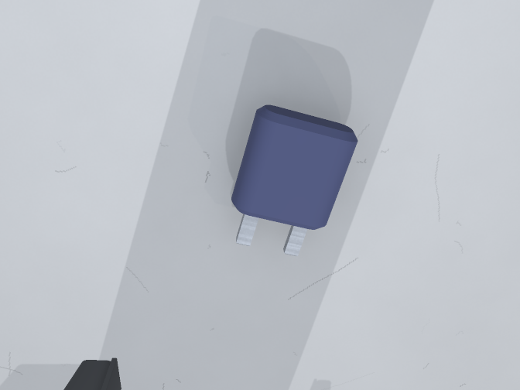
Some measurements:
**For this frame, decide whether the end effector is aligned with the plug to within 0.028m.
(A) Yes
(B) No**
A

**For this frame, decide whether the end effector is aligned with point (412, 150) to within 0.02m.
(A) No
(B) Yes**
A

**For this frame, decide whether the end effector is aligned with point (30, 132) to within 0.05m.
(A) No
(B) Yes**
A

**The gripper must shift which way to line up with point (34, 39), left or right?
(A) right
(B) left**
B

